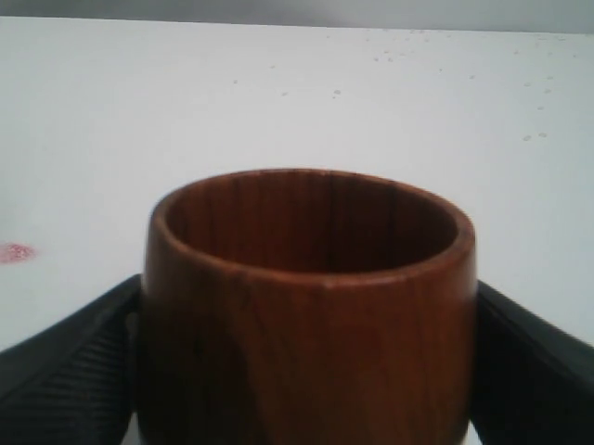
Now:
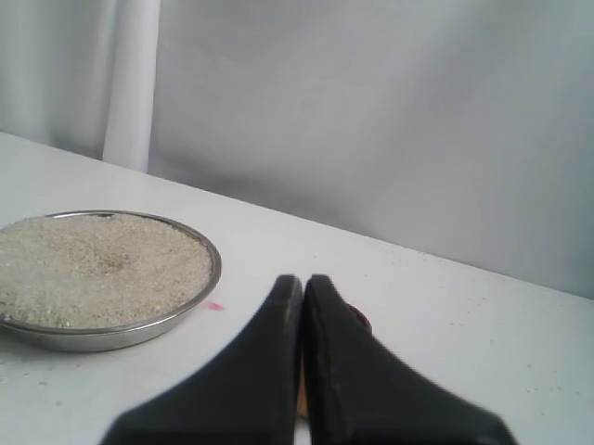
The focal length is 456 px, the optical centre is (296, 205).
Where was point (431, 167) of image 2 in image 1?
out of view
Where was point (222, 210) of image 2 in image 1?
[54, 41]
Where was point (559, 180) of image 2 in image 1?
out of view
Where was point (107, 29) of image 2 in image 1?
out of view
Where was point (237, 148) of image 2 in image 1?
out of view
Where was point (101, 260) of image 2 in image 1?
out of view
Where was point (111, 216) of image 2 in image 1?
out of view
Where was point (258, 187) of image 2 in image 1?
out of view
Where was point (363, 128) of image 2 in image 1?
out of view
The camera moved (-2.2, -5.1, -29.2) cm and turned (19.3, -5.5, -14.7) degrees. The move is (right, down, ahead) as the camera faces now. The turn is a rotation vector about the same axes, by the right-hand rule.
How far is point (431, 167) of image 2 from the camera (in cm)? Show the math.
Match in image 1: out of view, so can't triangulate
Depth by eye ~ 69.7 cm
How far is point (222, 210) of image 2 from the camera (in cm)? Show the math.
Match in image 1: (54, 41)
Lens distortion: small
Corrected for the turn = (54, 41) rotated by (-19.3, 5.5, 14.7) degrees = (148, 159)
Parallax in x = 148 - 222 = -74 px
Pixels from centre = 148 - 296 = -148 px
Depth = (focal length * move right - pixels from centre * move ahead) / parallax = (456 * (-2.2) - (-148) * (-29.2)) / (-74) = (-1003.2 - 4321.6) / (-74) = -5324.8 / (-74) = 72.0 cm
